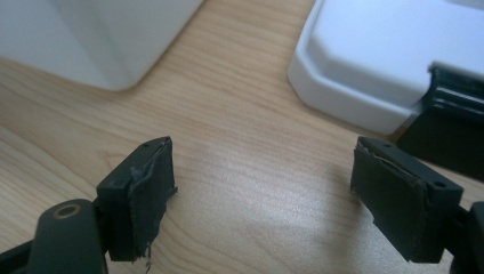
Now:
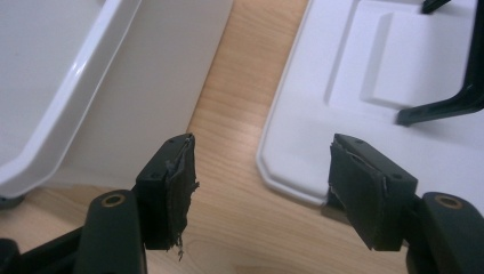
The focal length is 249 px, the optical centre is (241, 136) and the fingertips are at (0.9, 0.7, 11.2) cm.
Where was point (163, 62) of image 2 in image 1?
out of view
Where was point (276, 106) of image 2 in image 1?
out of view
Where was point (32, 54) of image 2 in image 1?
out of view
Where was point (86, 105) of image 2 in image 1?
out of view
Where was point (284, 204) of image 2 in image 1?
[333, 133]
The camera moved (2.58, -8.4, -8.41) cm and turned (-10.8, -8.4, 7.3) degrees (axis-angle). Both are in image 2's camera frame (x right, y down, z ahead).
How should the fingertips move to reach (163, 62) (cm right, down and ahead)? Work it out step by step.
In image 1: out of view, so can't triangulate
Depth by eye ≈ 16.3 cm
Right of the camera = (x - centre x) · depth / focal length = (163 - 241) · 16.3 / 249 = -5.1 cm
Down from the camera = (y - centre y) · depth / focal length = (62 - 136) · 16.3 / 249 = -4.8 cm
Offset = (right, down, depth) - fingertips = (-5.1, -4.8, 16.3) - (0.9, 0.7, 11.2) = (-6.0, -5.5, 5.1) cm
Between the fingers? no
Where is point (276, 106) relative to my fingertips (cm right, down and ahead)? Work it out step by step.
In image 1: out of view, so can't triangulate
Depth by eye ≈ 18.8 cm
Right of the camera = (x - centre x) · depth / focal length = (276 - 241) · 18.8 / 249 = 2.6 cm
Down from the camera = (y - centre y) · depth / focal length = (106 - 136) · 18.8 / 249 = -2.3 cm
Offset = (right, down, depth) - fingertips = (2.6, -2.3, 18.8) - (0.9, 0.7, 11.2) = (1.7, -3.0, 7.6) cm
Between the fingers? no
